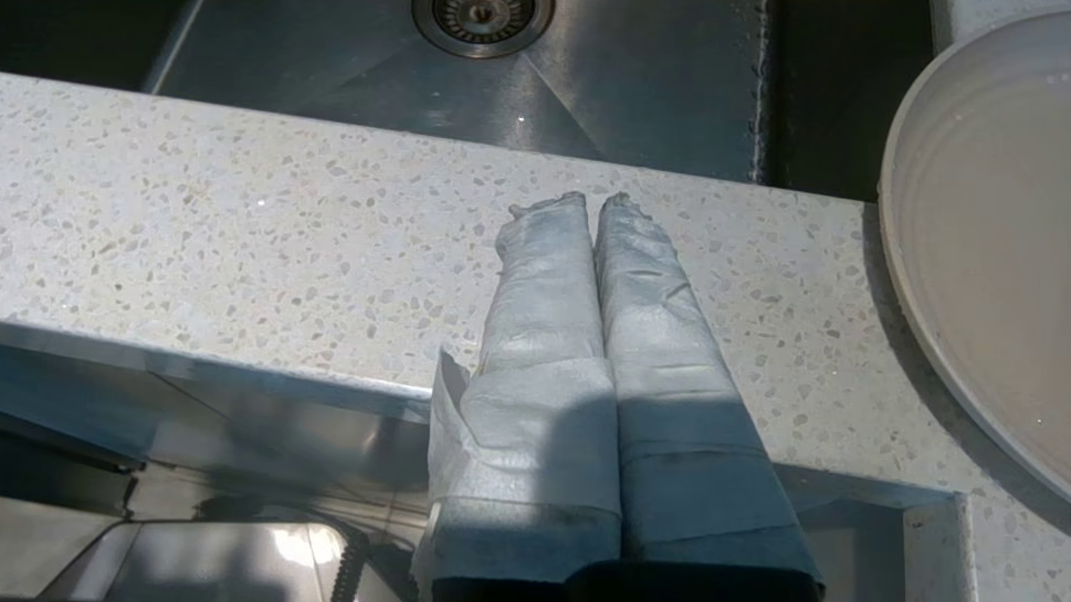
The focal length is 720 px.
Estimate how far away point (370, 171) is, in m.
0.268
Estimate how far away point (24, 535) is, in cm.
103.9
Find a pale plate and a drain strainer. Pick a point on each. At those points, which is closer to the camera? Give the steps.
Pale plate: pixel (1033, 136), depth ≈ 25.9 cm
Drain strainer: pixel (484, 1), depth ≈ 60.2 cm
Compare the depths: 25.9 < 60.2
Closer to the camera: pale plate
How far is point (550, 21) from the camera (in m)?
0.592
